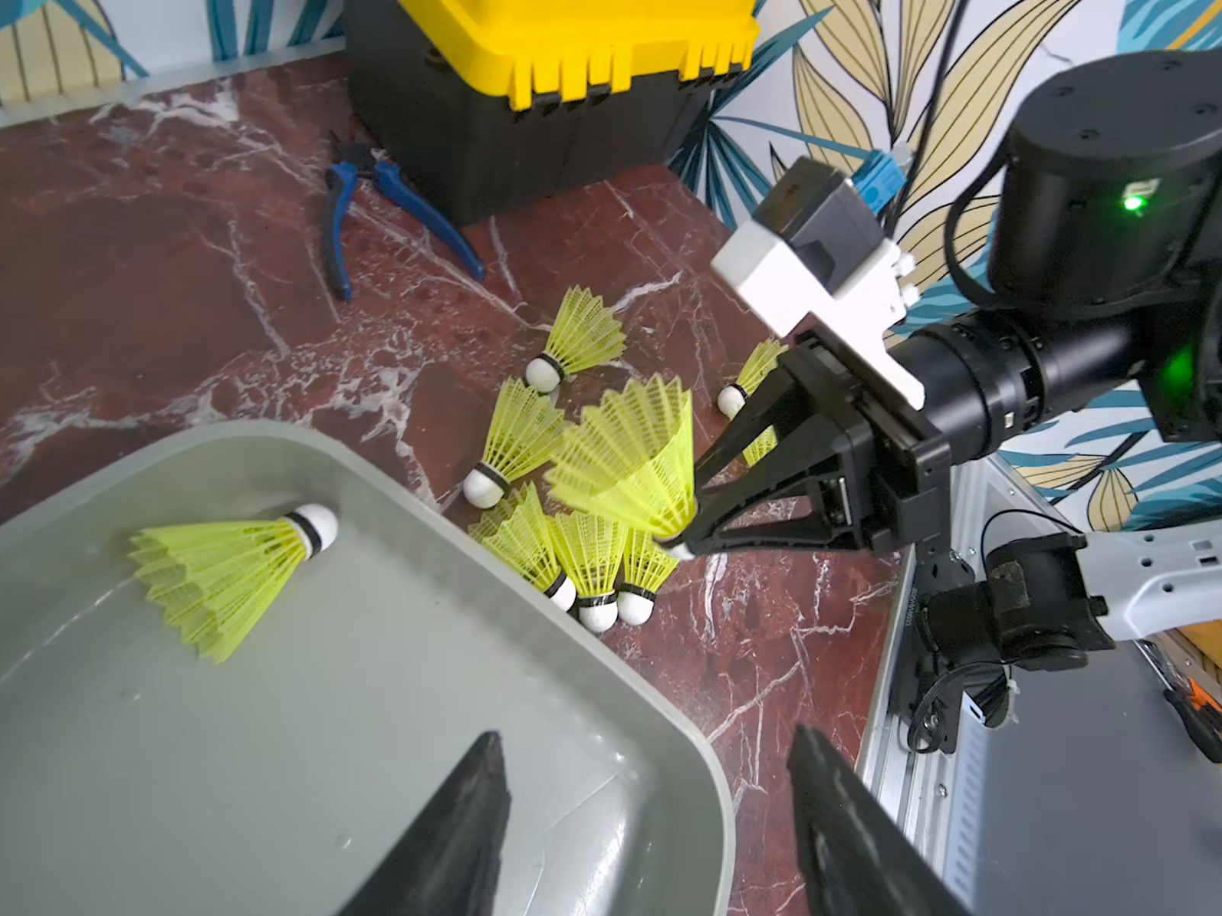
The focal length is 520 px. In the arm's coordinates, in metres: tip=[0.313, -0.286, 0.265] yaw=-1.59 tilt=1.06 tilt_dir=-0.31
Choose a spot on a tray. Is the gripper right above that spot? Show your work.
Tray: pixel (135, 780)
Spot straight below the gripper: (448, 768)
Offset right in the picture ≈ -0.134 m
Offset up in the picture ≈ -0.006 m
Picture right, in the arm's axes = (cos(yaw), sin(yaw)) = (cos(-1.59), sin(-1.59)) = (-0.019, -1.000)
Picture up, in the arm's axes = (-sin(yaw), cos(yaw)) = (1.000, -0.019)
Move = offset right × picture right + offset up × picture up = -0.134 × (-0.019, -1.000) + (-0.006) × (1.000, -0.019) = (-0.003, 0.134) m
Goal = tip + move = (0.313, -0.286) + (-0.003, 0.134) = (0.310, -0.152) m
Distance to move = √((-0.003)² + 0.134²) = 0.134 m
Lined up (within 0.02 m)? 0.134 ≥ 0.02, so no
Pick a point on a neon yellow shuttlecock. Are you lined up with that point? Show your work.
Neon yellow shuttlecock: pixel (523, 438)
Spot straight below the gripper: (448, 768)
Offset right in the picture ≈ 0.009 m
Offset up in the picture ≈ 0.177 m
Picture right, in the arm's axes = (cos(yaw), sin(yaw)) = (cos(-1.59), sin(-1.59)) = (-0.019, -1.000)
Picture up, in the arm's axes = (-sin(yaw), cos(yaw)) = (1.000, -0.019)
Move = offset right × picture right + offset up × picture up = 0.009 × (-0.019, -1.000) + 0.177 × (1.000, -0.019) = (0.177, -0.012) m
Goal = tip + move = (0.313, -0.286) + (0.177, -0.012) = (0.490, -0.298) m
Distance to move = √(0.177² + (-0.012)²) = 0.177 m
Lined up (within 0.02 m)? 0.177 ≥ 0.02, so no
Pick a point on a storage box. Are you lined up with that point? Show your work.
Storage box: pixel (513, 100)
Spot straight below the gripper: (448, 768)
Offset right in the picture ≈ -0.044 m, ignoring height (the point only appears right of the landing spot because of the viewpoint)
Offset up in the picture ≈ 0.352 m
Picture right, in the arm's axes = (cos(yaw), sin(yaw)) = (cos(-1.59), sin(-1.59)) = (-0.019, -1.000)
Picture up, in the arm's axes = (-sin(yaw), cos(yaw)) = (1.000, -0.019)
Move = offset right × picture right + offset up × picture up = -0.044 × (-0.019, -1.000) + 0.352 × (1.000, -0.019) = (0.353, 0.037) m
Goal = tip + move = (0.313, -0.286) + (0.353, 0.037) = (0.666, -0.249) m
Distance to move = √(0.353² + 0.037²) = 0.355 m
Lined up (within 0.02 m)? 0.355 ≥ 0.02, so no
